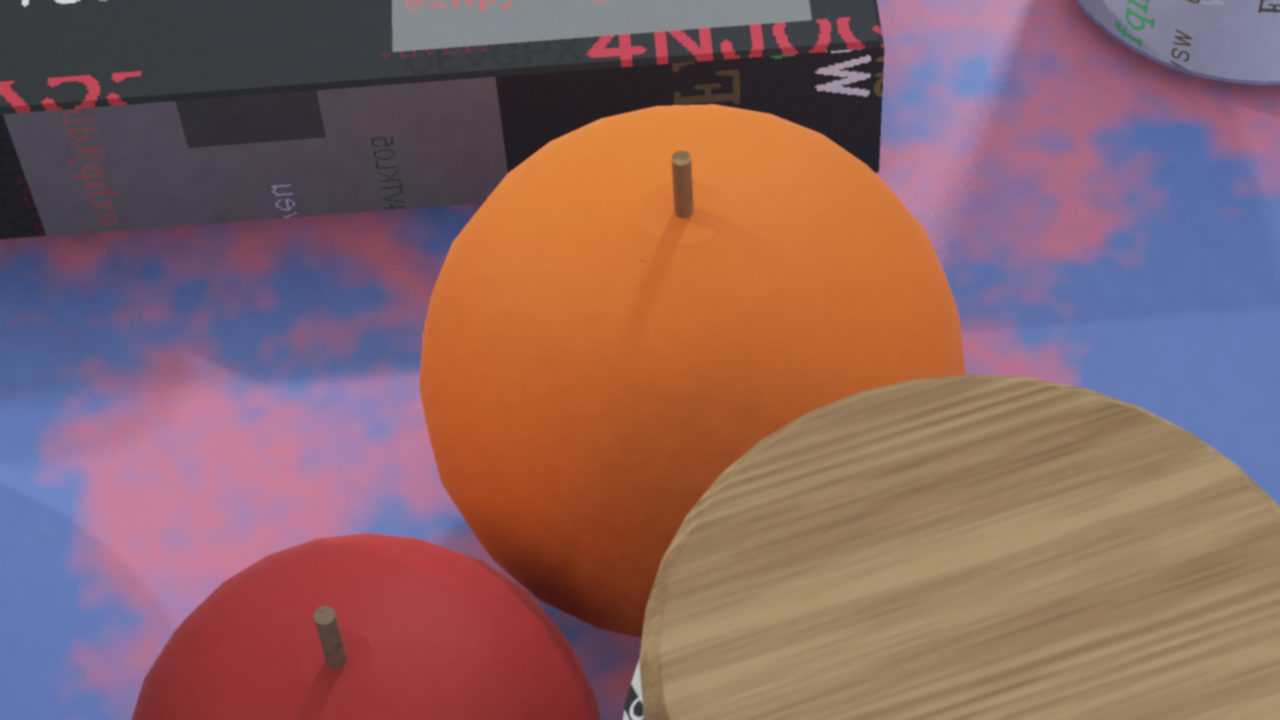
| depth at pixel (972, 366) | 39.5cm. |
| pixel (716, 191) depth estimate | 32.7cm. |
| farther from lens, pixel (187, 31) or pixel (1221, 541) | Pixel (187, 31). |
